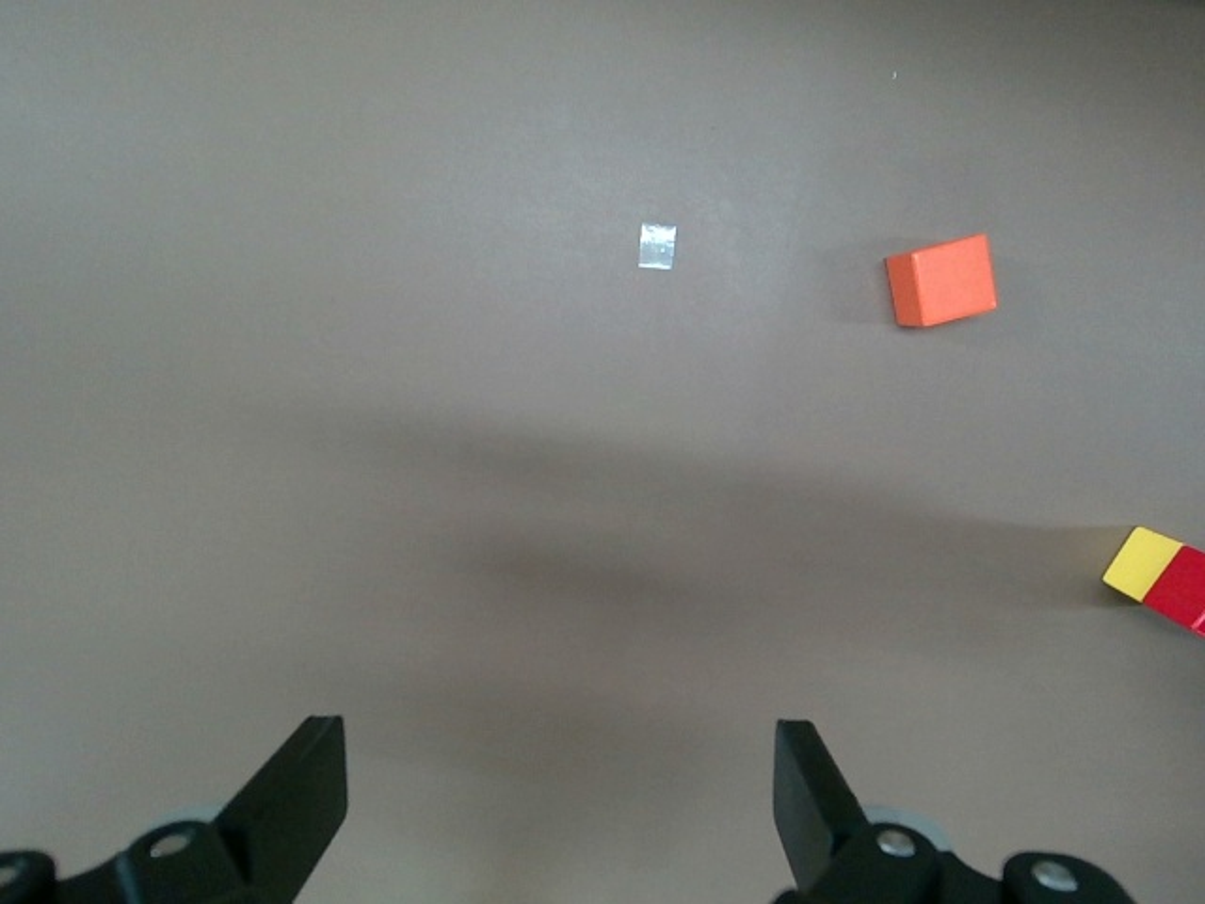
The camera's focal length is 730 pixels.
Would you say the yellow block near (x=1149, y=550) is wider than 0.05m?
no

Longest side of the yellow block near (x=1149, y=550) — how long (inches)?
1.8in

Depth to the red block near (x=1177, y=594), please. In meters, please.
0.488m

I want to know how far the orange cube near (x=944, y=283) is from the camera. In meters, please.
0.474m

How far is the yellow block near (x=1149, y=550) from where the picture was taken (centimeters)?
52.7cm

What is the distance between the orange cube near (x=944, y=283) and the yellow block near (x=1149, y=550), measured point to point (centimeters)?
25.8cm

